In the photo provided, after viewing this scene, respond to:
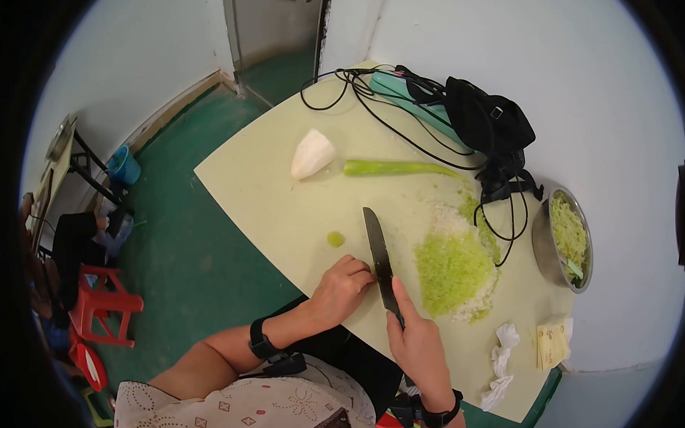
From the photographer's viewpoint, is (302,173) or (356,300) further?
(302,173)

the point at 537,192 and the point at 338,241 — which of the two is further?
the point at 537,192

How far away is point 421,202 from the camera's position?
40.1 centimetres

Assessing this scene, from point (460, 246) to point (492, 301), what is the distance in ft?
0.510

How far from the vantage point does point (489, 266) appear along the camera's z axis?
1.024 feet

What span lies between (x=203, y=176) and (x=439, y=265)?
0.462 metres

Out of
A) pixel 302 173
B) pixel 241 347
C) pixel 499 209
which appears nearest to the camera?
pixel 241 347

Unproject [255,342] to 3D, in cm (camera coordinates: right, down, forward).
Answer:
(-12.9, 18.3, 26.3)

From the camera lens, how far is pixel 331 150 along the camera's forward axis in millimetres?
359

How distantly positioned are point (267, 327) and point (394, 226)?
266 millimetres

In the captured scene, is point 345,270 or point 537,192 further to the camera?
point 537,192

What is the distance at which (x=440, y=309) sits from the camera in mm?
323

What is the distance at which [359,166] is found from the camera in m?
0.388

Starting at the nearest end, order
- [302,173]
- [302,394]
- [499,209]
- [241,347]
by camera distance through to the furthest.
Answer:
[302,394] → [241,347] → [302,173] → [499,209]

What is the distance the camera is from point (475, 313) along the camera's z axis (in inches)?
12.75

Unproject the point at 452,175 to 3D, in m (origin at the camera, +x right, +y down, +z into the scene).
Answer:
(0.239, -0.084, 0.434)

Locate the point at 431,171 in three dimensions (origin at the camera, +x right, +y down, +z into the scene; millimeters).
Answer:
(181, -87, 423)

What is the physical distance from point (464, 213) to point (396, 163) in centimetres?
16.9

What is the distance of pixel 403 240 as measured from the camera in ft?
1.219

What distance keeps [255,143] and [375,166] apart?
241mm

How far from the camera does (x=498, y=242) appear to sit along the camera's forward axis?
1.268ft

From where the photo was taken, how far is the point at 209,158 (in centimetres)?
37.8

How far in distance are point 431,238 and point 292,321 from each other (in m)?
0.267
